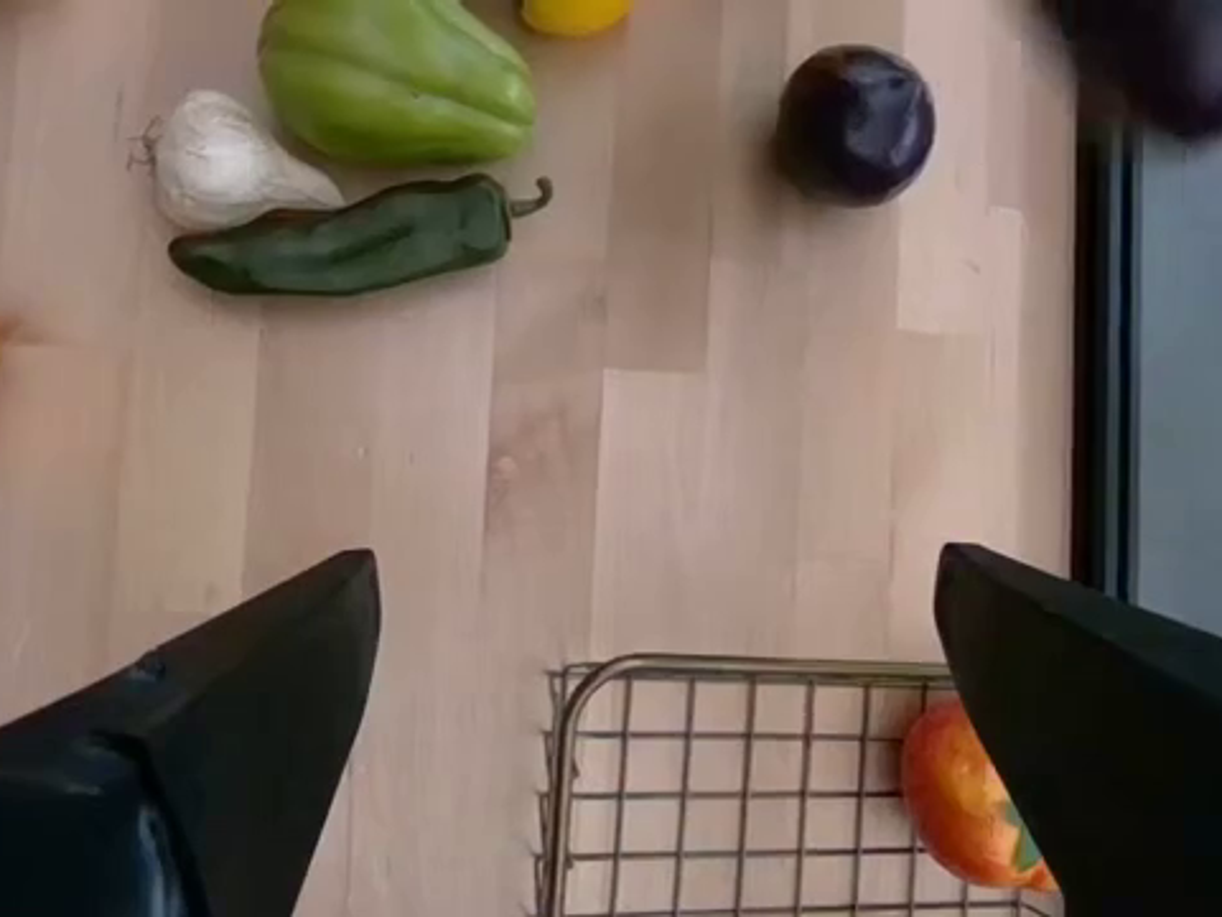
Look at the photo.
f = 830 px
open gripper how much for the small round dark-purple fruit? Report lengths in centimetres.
6.5 centimeters.
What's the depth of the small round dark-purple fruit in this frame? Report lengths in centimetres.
34.1 centimeters.
